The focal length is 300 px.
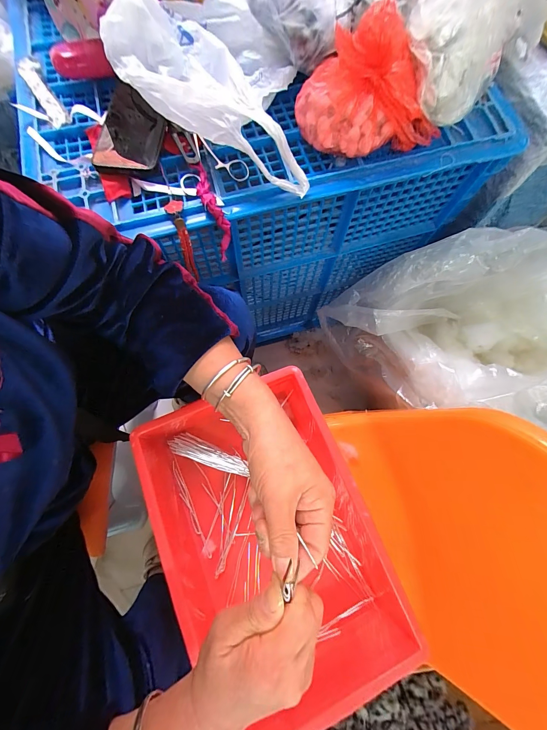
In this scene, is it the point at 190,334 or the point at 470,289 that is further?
the point at 470,289

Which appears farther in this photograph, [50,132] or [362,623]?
[362,623]

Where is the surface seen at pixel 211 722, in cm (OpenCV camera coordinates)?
(-4.5, 25.8, 22.8)

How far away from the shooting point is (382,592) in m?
0.43

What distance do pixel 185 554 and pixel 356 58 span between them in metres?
0.65

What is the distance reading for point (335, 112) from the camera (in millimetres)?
342

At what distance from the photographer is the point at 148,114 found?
1.455 feet

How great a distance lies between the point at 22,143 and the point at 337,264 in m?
0.50

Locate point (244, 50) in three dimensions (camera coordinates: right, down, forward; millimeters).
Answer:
(-40, -436, 393)

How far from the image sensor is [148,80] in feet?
1.03

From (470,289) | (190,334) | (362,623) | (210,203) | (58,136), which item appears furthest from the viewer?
(470,289)

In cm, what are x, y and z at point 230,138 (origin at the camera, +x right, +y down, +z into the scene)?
(-5.0, -26.2, 33.2)

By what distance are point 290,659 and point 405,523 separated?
27.1cm

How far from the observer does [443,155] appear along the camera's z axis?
15.26 inches

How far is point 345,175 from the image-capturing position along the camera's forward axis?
0.37 m

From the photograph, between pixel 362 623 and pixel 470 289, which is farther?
pixel 470 289

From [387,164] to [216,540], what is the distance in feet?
1.83

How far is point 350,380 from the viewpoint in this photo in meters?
0.81

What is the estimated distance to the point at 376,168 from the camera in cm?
37.9

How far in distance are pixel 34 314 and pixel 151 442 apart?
0.25m

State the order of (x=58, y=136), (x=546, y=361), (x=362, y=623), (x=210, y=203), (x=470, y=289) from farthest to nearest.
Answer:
(x=546, y=361), (x=470, y=289), (x=362, y=623), (x=58, y=136), (x=210, y=203)

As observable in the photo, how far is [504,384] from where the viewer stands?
49.7cm

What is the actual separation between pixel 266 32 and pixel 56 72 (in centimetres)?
30.4
